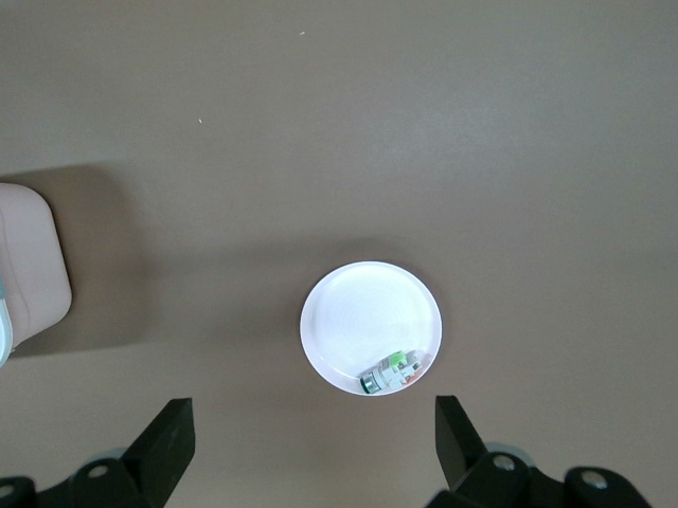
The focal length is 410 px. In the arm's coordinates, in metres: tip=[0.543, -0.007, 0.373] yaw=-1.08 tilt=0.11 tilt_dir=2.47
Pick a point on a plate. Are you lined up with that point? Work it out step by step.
Plate: pixel (371, 311)
Going straight down, the gripper lands at: (359, 255)
Gap right in the image ≈ 0.015 m
Gap up in the image ≈ -0.076 m
Image right, in the arm's axes = (cos(yaw), sin(yaw)) = (cos(-1.08), sin(-1.08)) = (0.471, -0.882)
Image up, in the arm's axes = (-sin(yaw), cos(yaw)) = (0.882, 0.471)
Move = gap right × image right + gap up × image up = 0.015 × (0.471, -0.882) + (-0.076) × (0.882, 0.471) = (-0.060, -0.049) m
Goal = tip + move = (0.543, -0.007) + (-0.060, -0.049) = (0.483, -0.056) m
Length of the move = √((-0.060)² + (-0.049)²) = 0.077 m
Lined up (within 0.02 m)? 0.077 ≥ 0.02, so no
